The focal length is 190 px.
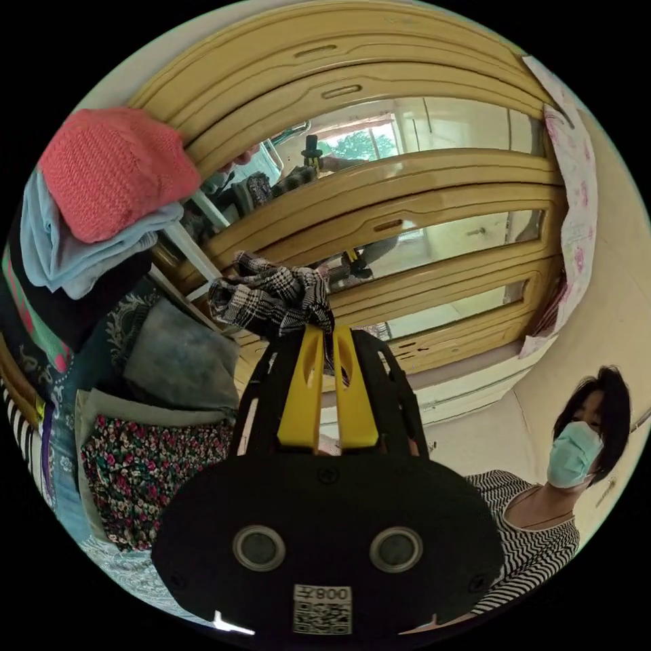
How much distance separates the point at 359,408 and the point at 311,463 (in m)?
0.030

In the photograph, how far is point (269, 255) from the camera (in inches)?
21.11

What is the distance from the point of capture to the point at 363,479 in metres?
0.046

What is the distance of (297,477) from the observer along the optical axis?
0.152 ft

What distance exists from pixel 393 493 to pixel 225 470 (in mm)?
52

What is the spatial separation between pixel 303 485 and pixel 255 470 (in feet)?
0.051

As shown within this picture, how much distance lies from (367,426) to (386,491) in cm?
2.6

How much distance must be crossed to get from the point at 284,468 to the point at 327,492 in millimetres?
15

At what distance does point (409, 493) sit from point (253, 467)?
48mm

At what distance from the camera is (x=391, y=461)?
5.0 cm

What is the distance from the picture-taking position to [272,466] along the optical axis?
48mm

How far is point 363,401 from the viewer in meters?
0.076

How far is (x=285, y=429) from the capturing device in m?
0.065

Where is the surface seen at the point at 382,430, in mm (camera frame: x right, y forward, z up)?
(20, 64, -37)

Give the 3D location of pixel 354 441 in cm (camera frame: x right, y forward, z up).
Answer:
(0.9, 6.2, -3.9)

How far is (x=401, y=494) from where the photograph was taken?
0.041 meters

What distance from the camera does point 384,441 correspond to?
0.200ft

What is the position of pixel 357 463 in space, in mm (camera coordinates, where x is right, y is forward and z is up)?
(8, 50, -40)
